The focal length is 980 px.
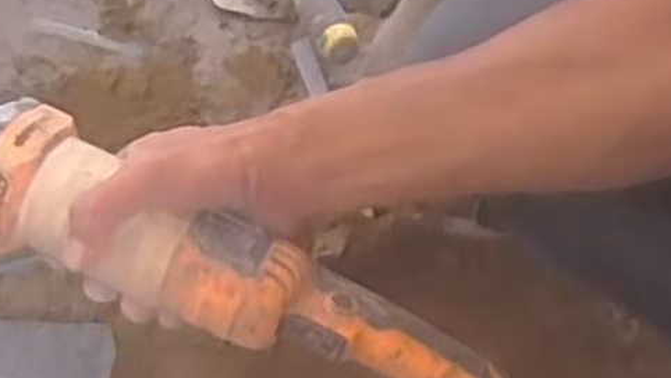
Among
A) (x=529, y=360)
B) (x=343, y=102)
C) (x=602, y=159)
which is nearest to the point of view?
(x=602, y=159)

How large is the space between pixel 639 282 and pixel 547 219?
0.058 m

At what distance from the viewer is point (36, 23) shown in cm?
83.9

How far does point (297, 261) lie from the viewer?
518 mm

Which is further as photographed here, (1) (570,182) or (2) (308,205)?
(2) (308,205)

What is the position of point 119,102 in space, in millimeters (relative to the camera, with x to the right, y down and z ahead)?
(-176, -70, 790)

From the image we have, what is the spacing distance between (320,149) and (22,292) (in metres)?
0.340

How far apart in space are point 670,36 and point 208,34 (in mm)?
491

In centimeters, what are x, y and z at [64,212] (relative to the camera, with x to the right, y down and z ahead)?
(-14.3, 1.2, 51.1)

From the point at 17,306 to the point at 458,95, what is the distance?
417mm

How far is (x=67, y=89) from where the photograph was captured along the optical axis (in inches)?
31.21

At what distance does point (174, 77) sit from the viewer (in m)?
0.805

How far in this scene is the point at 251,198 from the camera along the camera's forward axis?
0.513m

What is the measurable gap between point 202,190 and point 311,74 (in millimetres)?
307

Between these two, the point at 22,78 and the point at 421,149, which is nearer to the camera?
the point at 421,149

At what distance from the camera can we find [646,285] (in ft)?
1.730

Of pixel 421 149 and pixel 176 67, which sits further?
pixel 176 67

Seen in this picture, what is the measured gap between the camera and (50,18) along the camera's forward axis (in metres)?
0.841

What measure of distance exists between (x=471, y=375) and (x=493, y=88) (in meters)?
0.154

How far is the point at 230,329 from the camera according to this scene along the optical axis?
0.508 meters

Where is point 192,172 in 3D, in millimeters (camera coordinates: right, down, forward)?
(-73, -9, 498)

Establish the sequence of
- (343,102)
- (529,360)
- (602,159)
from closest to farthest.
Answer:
(602,159), (343,102), (529,360)

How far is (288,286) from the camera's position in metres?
0.506
